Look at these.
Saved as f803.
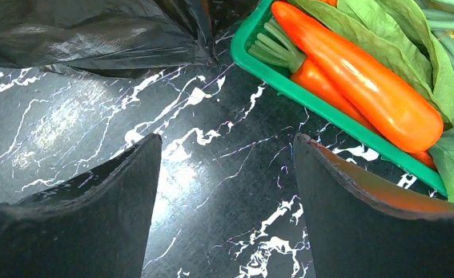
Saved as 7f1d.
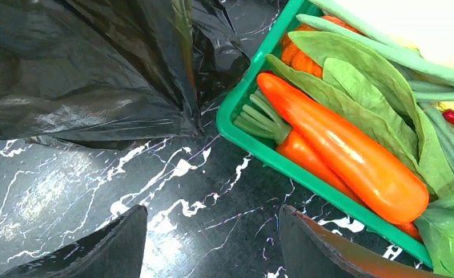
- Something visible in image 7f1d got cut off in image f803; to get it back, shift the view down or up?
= up
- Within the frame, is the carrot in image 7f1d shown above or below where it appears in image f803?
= below
